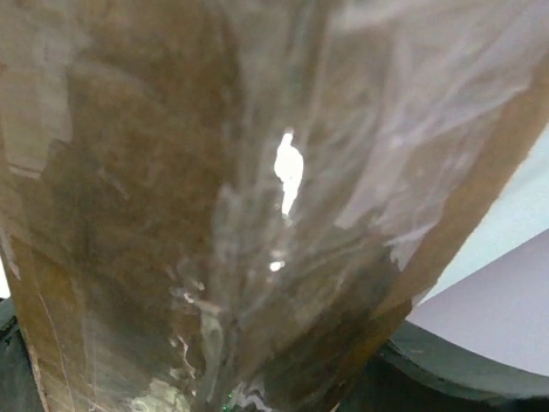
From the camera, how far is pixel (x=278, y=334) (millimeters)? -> ~75 millimeters
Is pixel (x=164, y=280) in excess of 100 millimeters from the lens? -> nope
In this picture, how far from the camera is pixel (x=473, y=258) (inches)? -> ~26.2 inches
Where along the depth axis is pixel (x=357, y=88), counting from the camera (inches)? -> ~2.1 inches
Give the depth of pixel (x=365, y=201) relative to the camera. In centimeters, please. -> ~6.4 centimeters
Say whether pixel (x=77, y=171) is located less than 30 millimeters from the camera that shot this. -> nope
